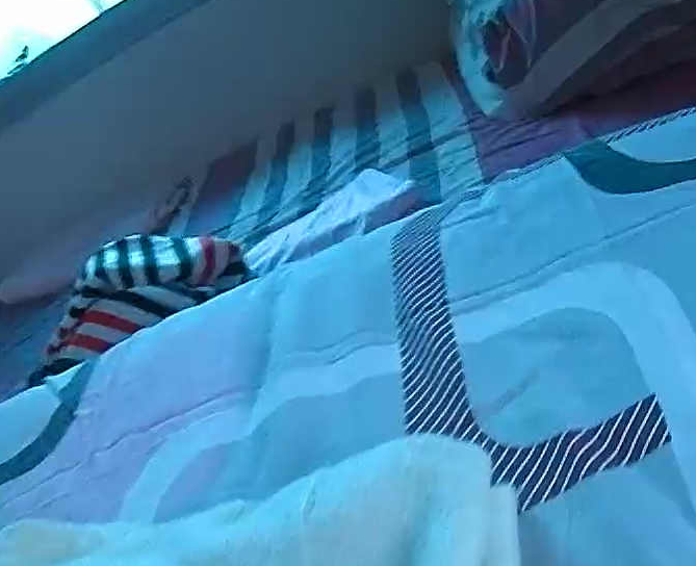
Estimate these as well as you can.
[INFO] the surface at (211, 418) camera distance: 13.9 inches
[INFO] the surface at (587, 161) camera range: 15.5 inches
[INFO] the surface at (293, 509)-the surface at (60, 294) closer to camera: The surface at (293, 509)
